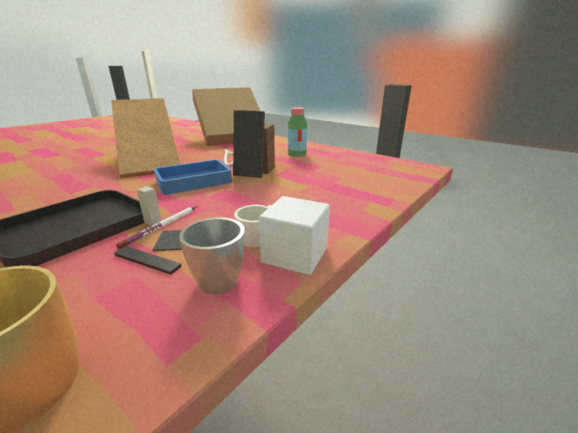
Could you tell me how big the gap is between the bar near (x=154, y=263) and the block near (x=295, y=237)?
8.6 centimeters.
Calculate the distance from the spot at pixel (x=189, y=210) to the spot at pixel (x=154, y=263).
13.1 centimeters.
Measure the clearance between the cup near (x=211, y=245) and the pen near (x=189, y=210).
11.7 centimeters.
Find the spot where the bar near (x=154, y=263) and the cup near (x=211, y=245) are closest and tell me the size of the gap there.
3.0 centimeters.
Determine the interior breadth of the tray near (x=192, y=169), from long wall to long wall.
7.5 centimeters.
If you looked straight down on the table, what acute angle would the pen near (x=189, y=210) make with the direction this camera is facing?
29°.
